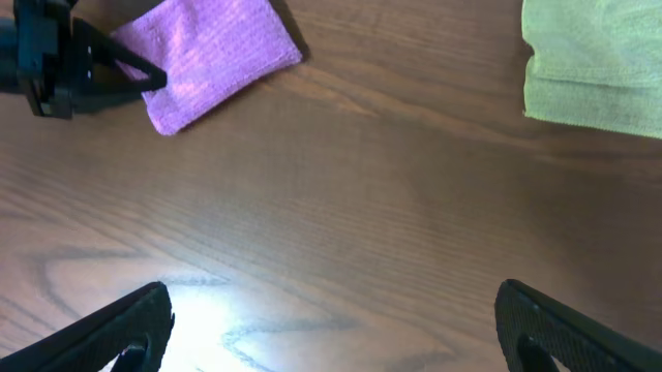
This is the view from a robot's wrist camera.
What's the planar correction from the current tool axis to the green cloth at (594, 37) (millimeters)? right: 232; up: 67
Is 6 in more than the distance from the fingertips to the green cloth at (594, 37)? No
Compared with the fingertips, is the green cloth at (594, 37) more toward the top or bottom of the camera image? Top
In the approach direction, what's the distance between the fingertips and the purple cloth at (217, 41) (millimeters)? 260
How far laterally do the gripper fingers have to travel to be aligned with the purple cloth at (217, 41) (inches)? left: 4.0
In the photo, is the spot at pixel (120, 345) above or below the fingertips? Below
